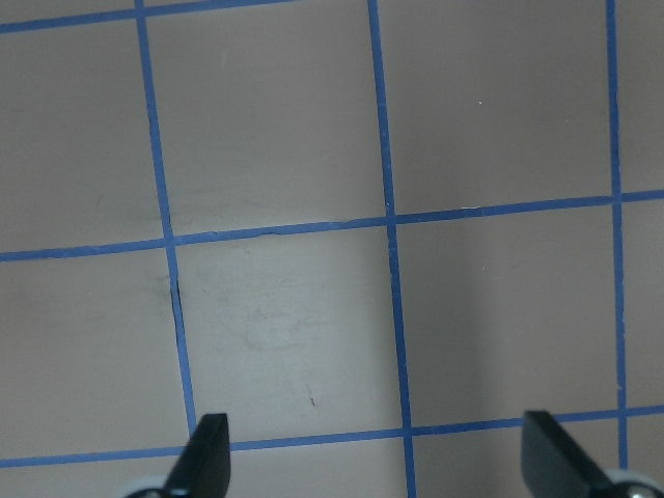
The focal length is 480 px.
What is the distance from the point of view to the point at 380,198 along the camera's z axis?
0.515 metres

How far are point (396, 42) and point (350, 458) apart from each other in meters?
0.458

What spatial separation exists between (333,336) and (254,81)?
0.287m

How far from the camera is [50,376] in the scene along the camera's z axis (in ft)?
1.774

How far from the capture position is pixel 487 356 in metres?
0.531

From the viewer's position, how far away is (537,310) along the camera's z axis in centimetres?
52.5

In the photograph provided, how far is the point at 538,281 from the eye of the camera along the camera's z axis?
0.522 meters

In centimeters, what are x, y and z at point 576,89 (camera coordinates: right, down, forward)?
(25.1, -16.6, 50.1)

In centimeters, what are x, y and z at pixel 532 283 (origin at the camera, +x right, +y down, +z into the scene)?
(21.3, 3.9, 52.2)

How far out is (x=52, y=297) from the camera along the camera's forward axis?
1.743 ft

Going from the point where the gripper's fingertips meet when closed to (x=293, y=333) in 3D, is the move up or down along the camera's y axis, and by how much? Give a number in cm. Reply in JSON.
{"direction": "down", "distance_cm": 3.6}

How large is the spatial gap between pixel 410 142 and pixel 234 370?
0.316 metres

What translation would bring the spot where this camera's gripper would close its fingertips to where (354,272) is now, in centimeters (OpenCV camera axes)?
(0.8, -3.2, 36.3)

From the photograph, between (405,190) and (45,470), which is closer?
(405,190)

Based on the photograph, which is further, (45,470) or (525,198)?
(45,470)

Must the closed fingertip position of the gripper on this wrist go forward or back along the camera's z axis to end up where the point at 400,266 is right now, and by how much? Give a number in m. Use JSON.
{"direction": "forward", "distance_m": 0.362}

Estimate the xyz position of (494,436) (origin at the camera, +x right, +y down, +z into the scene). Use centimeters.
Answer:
(17.8, 21.2, 54.0)

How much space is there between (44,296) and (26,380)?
10.1 centimetres

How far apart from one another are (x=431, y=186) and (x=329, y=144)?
117 mm

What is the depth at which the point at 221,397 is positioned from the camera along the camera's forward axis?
0.540 meters

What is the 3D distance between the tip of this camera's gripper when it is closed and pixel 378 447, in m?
0.420

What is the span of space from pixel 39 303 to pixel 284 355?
0.913 feet

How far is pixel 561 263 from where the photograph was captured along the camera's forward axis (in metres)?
0.520

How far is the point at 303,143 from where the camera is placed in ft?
1.676

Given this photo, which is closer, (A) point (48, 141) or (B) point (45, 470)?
(A) point (48, 141)
